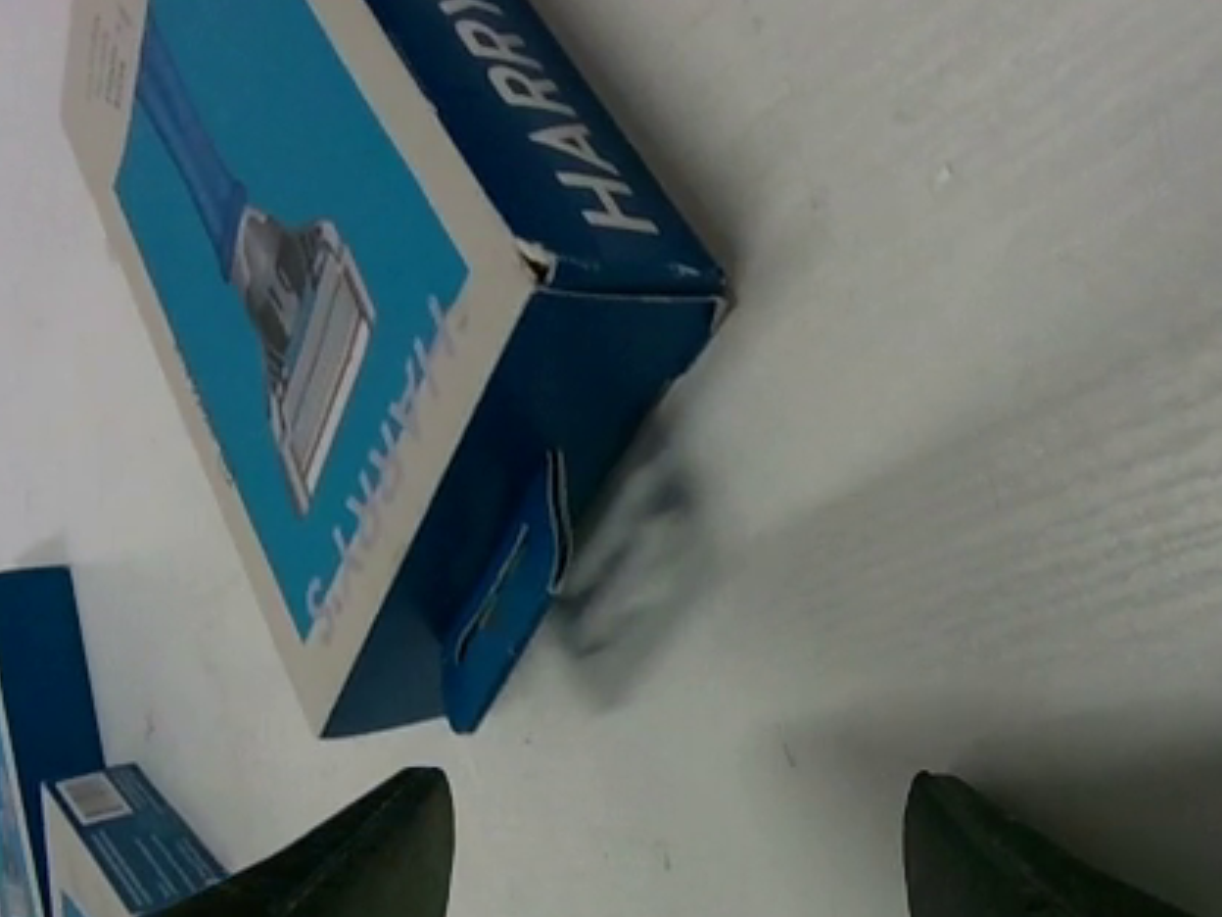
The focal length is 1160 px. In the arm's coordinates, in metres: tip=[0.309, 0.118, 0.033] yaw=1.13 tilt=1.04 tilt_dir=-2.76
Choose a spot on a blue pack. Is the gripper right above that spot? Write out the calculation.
Blue pack: pixel (421, 286)
Going straight down, the gripper lands at: (816, 733)
Gap right in the picture ≈ -0.050 m
Gap up in the picture ≈ 0.063 m
Picture right, in the arm's axes = (cos(yaw), sin(yaw)) = (cos(1.13), sin(1.13)) = (0.427, 0.904)
Picture up, in the arm's axes = (-sin(yaw), cos(yaw)) = (-0.904, 0.427)
Move = gap right · picture right + gap up · picture up = -0.050 · (0.427, 0.904) + 0.063 · (-0.904, 0.427) = (-0.078, -0.018) m
Target = tip + move = (0.309, 0.118) + (-0.078, -0.018) = (0.231, 0.100) m
Distance to move = √((-0.078)² + (-0.018)²) = 0.080 m
Lined up (within 0.02 m)? 0.080 ≥ 0.02, so no
